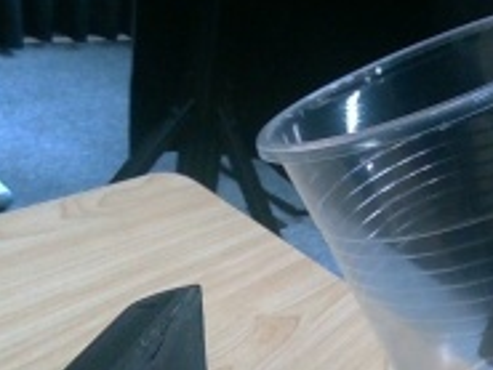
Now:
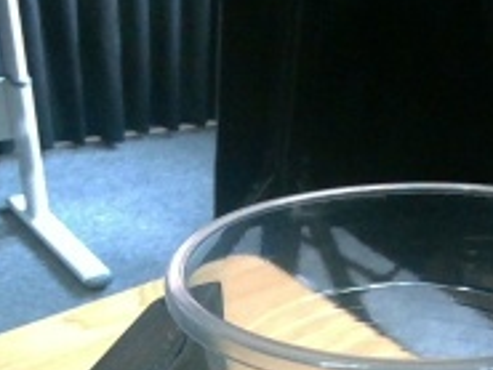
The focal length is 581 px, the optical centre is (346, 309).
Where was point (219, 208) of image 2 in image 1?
[134, 131]
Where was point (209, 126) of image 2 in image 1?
[120, 40]
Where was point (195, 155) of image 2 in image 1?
[105, 71]
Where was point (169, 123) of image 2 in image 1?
[74, 33]
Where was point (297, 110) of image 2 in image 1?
[221, 30]
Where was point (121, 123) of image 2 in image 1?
[18, 27]
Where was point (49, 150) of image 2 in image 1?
out of view
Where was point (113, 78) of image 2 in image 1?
out of view
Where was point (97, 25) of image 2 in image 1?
out of view
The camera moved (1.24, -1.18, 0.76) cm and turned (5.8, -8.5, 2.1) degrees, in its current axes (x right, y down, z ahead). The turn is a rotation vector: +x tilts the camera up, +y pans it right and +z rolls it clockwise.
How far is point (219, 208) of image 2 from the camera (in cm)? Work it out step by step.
In image 1: (134, 131)
Lens distortion: small
Corrected for the turn = (134, 131) rotated by (-5.8, 8.5, -2.1) degrees = (226, 205)
Shift in x = 226 - 219 = 7 px, too small to triangulate
Estimated depth ~ 144.2 cm
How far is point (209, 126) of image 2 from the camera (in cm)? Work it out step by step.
In image 1: (120, 40)
Lens distortion: small
Corrected for the turn = (120, 40) rotated by (-5.8, 8.5, -2.1) degrees = (213, 125)
Shift in x = 213 - 209 = 4 px, too small to triangulate
Estimated depth ~ 250.7 cm
